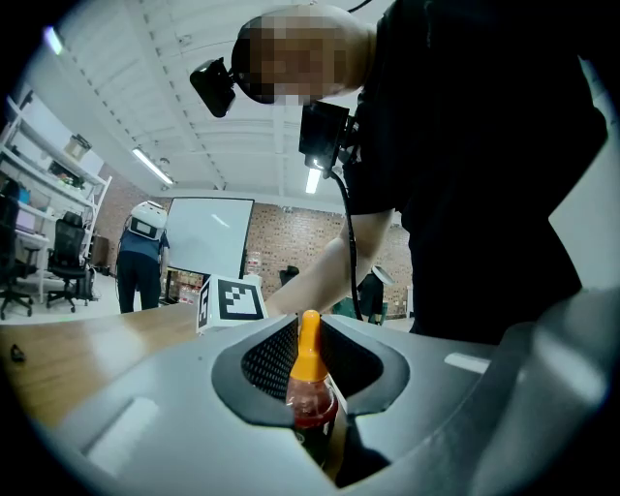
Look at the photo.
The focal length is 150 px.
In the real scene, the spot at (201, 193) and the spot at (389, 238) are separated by 5.16m, point to point.
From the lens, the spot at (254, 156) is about 2.42m away.
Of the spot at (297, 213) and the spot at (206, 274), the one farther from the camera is the spot at (297, 213).
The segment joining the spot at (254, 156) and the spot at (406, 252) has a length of 4.42m.
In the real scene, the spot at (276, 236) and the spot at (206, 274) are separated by 2.00m, point to point.
